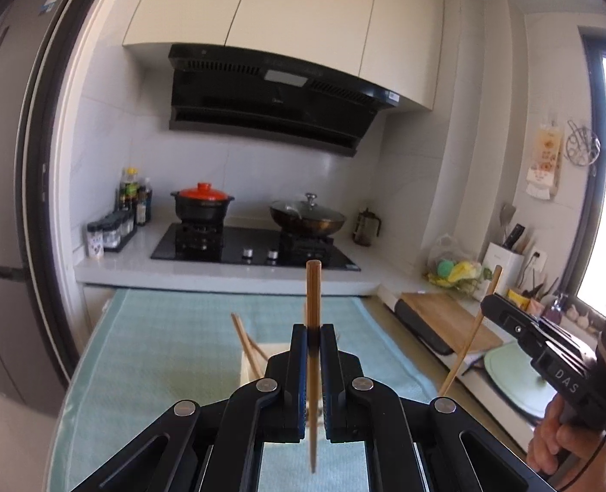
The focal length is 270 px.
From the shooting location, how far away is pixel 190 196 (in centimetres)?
86.7

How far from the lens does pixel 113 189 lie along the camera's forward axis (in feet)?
2.841

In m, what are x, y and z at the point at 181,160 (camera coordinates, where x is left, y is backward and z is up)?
(0.560, -1.101, 0.404)

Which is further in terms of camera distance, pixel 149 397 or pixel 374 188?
pixel 374 188

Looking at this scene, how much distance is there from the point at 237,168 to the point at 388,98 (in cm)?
74.2

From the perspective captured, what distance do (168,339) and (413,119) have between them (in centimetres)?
128.6

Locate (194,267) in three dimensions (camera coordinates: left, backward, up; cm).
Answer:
(33.1, -75.9, -6.1)

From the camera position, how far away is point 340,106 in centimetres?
103.6

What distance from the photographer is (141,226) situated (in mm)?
1009

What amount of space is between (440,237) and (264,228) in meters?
0.810

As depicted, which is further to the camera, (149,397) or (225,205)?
(225,205)

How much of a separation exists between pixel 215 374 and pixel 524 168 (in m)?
1.331

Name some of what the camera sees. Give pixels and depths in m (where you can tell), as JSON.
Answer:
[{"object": "red-lidded pot", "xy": [203, 203], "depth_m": 0.879}, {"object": "wooden chopstick", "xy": [313, 294]}, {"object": "lidded wok", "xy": [309, 216], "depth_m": 0.956}, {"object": "stove", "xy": [253, 249], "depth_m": 0.982}, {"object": "light-blue towel", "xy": [162, 345], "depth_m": 0.494}]

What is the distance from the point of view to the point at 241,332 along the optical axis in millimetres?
386

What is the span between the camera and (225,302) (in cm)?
71.5

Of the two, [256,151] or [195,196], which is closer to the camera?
[195,196]

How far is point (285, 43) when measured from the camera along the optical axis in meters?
0.726

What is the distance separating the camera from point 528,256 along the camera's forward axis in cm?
79.2
